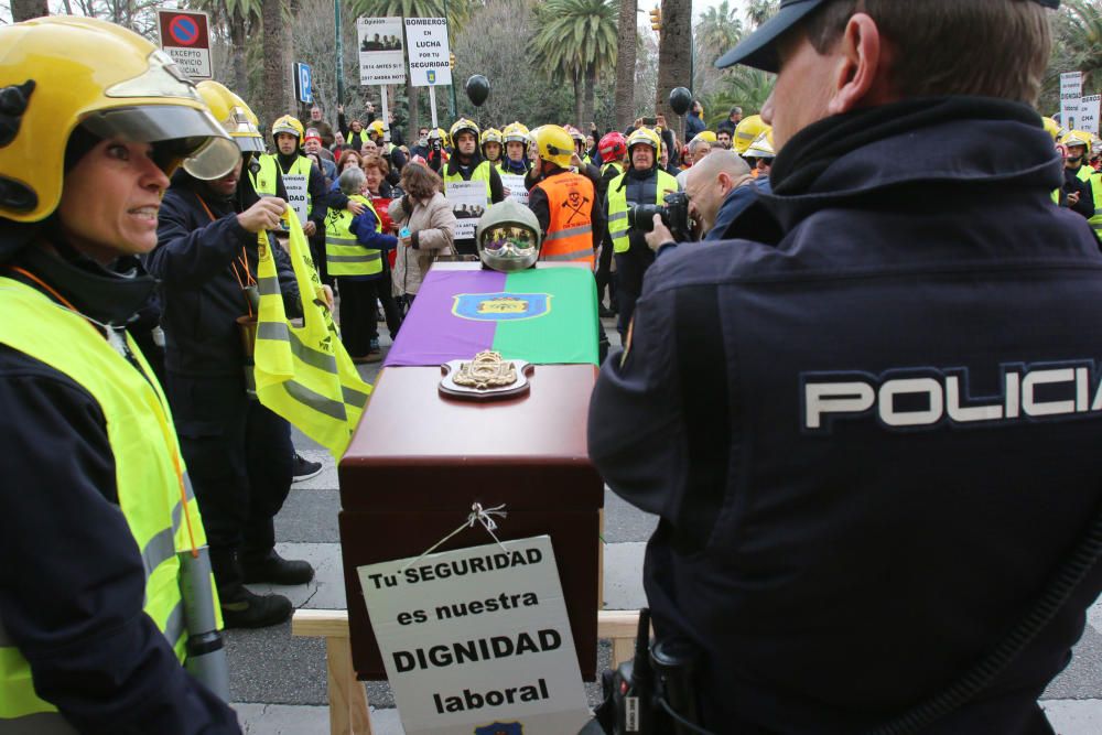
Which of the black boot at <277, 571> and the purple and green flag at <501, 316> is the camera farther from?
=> The farther one is the black boot.
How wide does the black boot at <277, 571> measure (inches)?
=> I'd put it at 3.8 in.
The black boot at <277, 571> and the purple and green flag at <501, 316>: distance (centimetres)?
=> About 138.9 cm.
